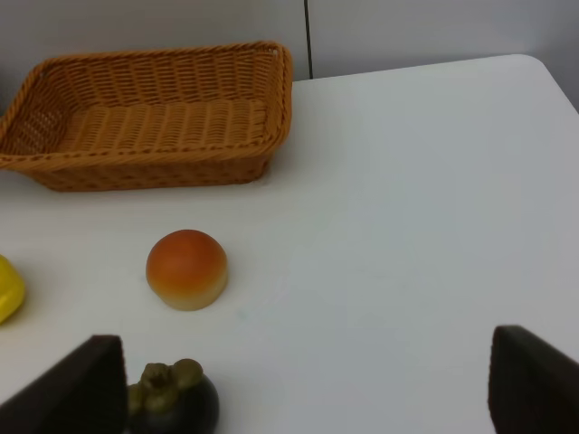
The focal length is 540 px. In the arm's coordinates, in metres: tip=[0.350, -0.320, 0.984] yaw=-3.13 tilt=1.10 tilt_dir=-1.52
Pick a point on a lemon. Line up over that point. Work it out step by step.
Lemon: pixel (13, 293)
Going straight down, the gripper lands: below the image
Offset right in the image ≈ -0.250 m
Offset up in the image ≈ 0.196 m
Image right, in the arm's axes = (cos(yaw), sin(yaw)) = (cos(-3.13), sin(-3.13)) = (-1.000, -0.012)
Image up, in the arm's axes = (-sin(yaw), cos(yaw)) = (0.012, -1.000)
Move = offset right * image right + offset up * image up = -0.250 * (-1.000, -0.012) + 0.196 * (0.012, -1.000) = (0.252, -0.193) m
Goal = tip + move = (0.350, -0.320) + (0.252, -0.193) = (0.602, -0.513) m
Length of the move = sqrt(0.252^2 + (-0.193)^2) = 0.317 m
Lined up to begin with (within 0.02 m)? 0.317 >= 0.02, so no
